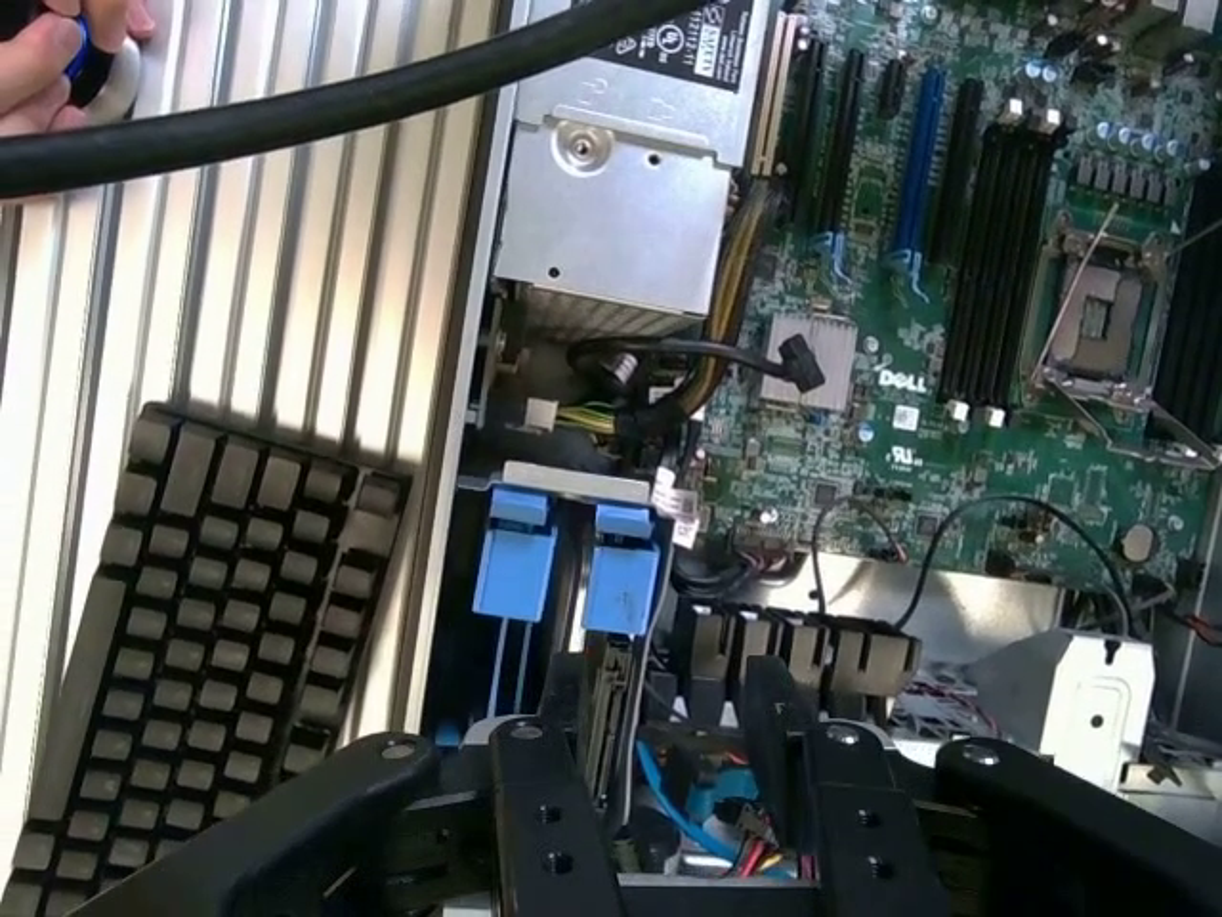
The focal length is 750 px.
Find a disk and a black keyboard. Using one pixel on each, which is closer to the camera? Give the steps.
Disk: pixel (621, 570), depth ≈ 23.1 cm
Black keyboard: pixel (210, 631), depth ≈ 34.0 cm
Comparison: 23.1 < 34.0
Answer: disk
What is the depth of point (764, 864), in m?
0.205
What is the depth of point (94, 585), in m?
0.327
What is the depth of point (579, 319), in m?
0.263
